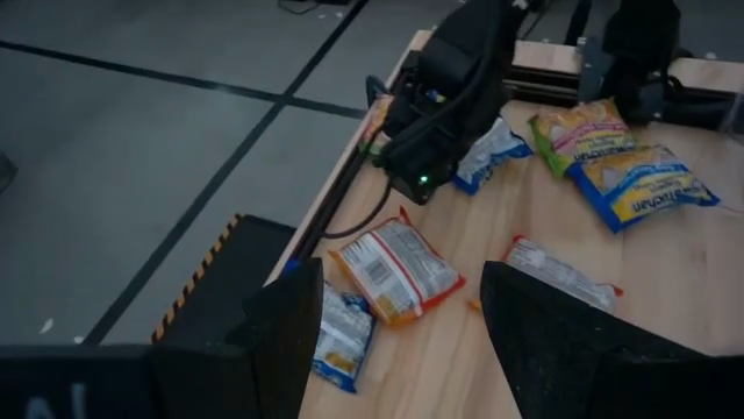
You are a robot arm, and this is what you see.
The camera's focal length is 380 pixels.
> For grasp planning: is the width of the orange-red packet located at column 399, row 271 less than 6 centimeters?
no
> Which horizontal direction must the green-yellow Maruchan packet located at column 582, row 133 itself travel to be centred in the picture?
left
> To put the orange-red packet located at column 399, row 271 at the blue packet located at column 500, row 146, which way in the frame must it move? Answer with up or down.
up
